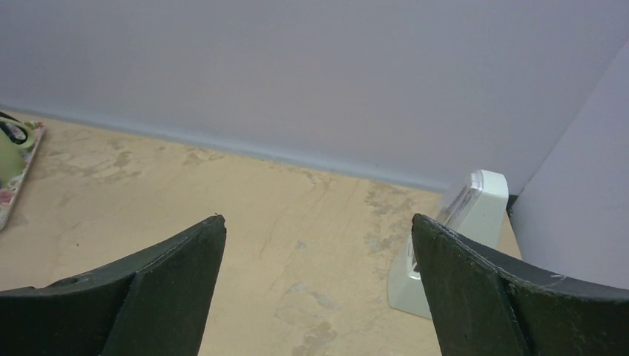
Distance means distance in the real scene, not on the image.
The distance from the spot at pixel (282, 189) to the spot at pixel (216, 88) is 22.3 cm.
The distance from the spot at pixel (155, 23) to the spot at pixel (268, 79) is 20.7 cm.
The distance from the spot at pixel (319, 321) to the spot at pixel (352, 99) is 35.1 cm.
